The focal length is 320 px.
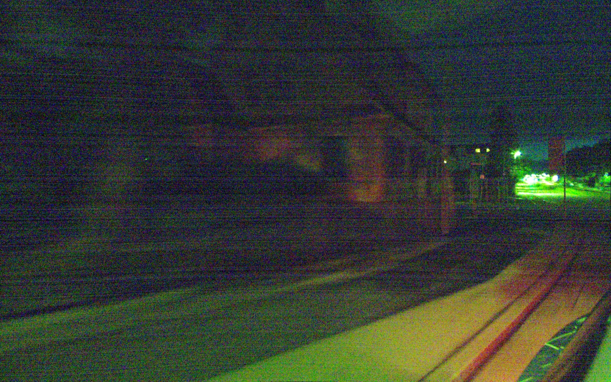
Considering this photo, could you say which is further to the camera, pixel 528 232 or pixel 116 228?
pixel 528 232

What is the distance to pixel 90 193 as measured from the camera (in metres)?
5.66

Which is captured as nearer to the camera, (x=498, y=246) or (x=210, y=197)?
(x=498, y=246)

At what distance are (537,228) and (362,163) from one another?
656 cm

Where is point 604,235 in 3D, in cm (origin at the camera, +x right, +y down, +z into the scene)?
(1026, 155, 1068)

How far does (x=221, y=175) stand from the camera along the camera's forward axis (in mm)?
11872

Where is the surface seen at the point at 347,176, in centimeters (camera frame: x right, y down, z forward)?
(190, -44, 1304)

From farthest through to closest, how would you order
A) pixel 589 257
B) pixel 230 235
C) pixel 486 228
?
pixel 486 228 > pixel 589 257 > pixel 230 235

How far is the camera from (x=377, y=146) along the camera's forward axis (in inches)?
485

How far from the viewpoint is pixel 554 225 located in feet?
40.0

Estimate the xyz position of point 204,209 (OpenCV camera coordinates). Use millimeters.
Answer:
(-3574, 776, 11683)

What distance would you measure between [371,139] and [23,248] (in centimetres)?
1067

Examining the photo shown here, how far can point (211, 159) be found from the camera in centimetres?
1196

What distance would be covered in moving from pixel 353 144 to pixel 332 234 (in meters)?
6.42

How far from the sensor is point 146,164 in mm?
6216

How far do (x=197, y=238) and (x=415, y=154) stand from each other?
13.5m

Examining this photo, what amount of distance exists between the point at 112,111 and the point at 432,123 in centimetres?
1744

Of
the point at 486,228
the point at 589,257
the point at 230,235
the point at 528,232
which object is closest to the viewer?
the point at 230,235

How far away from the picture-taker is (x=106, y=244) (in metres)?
5.48

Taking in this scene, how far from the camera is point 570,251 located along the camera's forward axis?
24.1 feet

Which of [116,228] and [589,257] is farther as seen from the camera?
[589,257]

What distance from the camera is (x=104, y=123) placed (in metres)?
5.42

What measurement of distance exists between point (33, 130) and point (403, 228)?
10.2 meters
